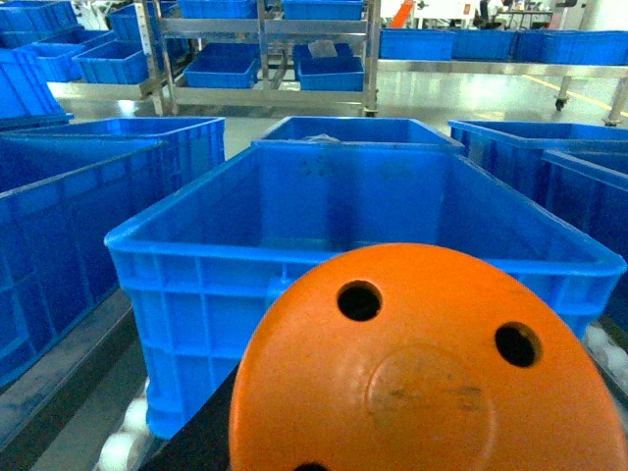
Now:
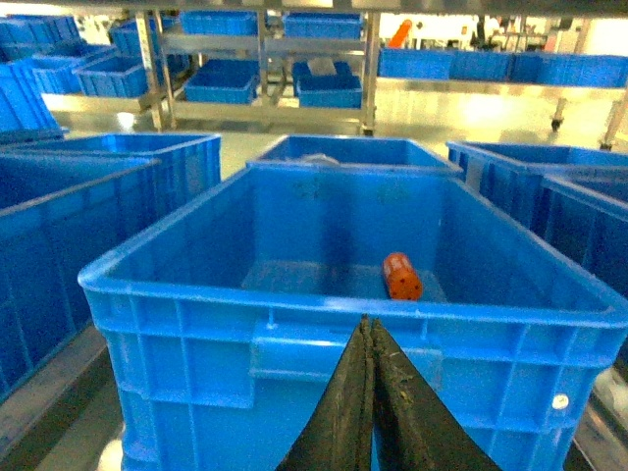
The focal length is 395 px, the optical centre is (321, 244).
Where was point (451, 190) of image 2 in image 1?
[454, 165]
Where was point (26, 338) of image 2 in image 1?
[50, 308]
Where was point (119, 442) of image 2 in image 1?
[143, 398]
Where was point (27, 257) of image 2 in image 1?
[48, 231]
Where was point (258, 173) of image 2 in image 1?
[264, 151]
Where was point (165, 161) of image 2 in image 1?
[171, 143]
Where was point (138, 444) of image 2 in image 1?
[162, 397]
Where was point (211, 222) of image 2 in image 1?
[220, 197]
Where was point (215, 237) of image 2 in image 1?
[224, 212]
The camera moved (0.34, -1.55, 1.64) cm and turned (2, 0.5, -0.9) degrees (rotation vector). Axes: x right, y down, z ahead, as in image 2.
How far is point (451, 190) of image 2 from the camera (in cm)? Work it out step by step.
Match in image 1: (454, 165)
Lens distortion: small
With the camera's turn undone = (454, 165) rotated by (-2, -0.5, 0.9) degrees = (450, 181)
Disparity in y = 181 − 190 = -9 px, too small to triangulate
Estimated depth ≈ 56.1 cm
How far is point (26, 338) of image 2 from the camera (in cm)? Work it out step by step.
Match in image 1: (50, 308)
Lens distortion: small
With the camera's turn undone = (50, 308) rotated by (-2, -0.5, 0.9) degrees = (42, 318)
Disparity in y = 318 − 338 = -20 px
Pixels from centre = 318 − 244 = 74 px
Depth = (focal length × move down − pixels from centre × move ahead) ÷ disparity = (395 × (-1.55) − 74 × 1.64) ÷ (-20) = (-612.25 − 121.36) ÷ (-20) = -733.61 ÷ (-20) = 36.7 cm
